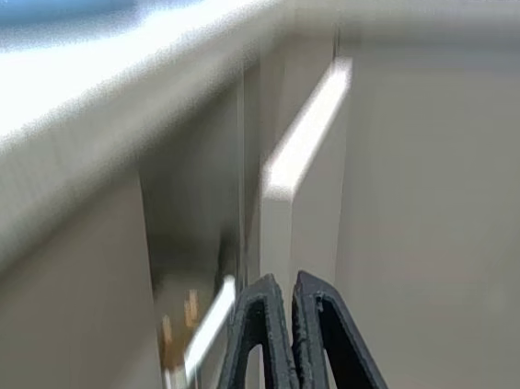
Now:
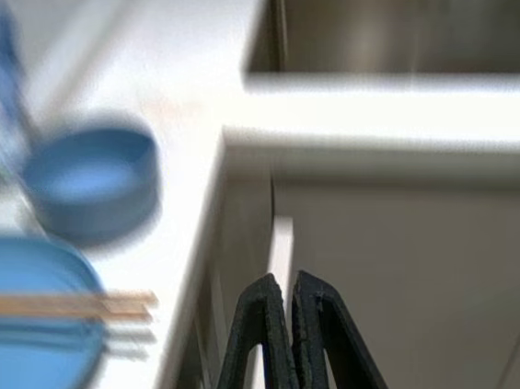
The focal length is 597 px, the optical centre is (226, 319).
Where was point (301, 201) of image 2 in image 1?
[363, 67]
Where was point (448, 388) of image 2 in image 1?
[508, 346]
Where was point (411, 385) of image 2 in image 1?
[466, 339]
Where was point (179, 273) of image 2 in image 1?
[227, 8]
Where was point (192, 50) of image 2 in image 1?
out of view
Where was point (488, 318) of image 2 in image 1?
out of view
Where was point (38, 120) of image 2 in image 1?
out of view
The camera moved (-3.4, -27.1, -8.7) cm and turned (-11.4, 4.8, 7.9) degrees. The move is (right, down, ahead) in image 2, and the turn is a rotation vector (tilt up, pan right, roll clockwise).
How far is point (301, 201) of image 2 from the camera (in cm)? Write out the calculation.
Match in image 1: (363, 67)
Lens distortion: small
Without the rotation = (363, 67) rotated by (11.4, -4.8, -7.9) degrees = (276, -98)
Shift in y = -98 - 201 = -299 px
Pixels from centre = -98 - 319 = -417 px
Depth = (focal length · move down - pixels from centre · move ahead) / shift = (597 · (-27.1) - (-417) · (-8.7)) / (-299) = (-16178.7 - 3627.9) / (-299) = -19806.6 / (-299) = 66.2 cm
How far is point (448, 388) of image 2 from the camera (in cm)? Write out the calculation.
Match in image 1: (508, 346)
Lens distortion: small
Without the rotation = (508, 346) rotated by (11.4, -4.8, -7.9) degrees = (446, 193)
Shift in y = 193 - 388 = -195 px
Pixels from centre = 193 - 319 = -126 px
Depth = (focal length · move down - pixels from centre · move ahead) / shift = (597 · (-27.1) - (-126) · (-8.7)) / (-195) = (-16178.7 - 1096.2) / (-195) = -17274.9 / (-195) = 88.6 cm
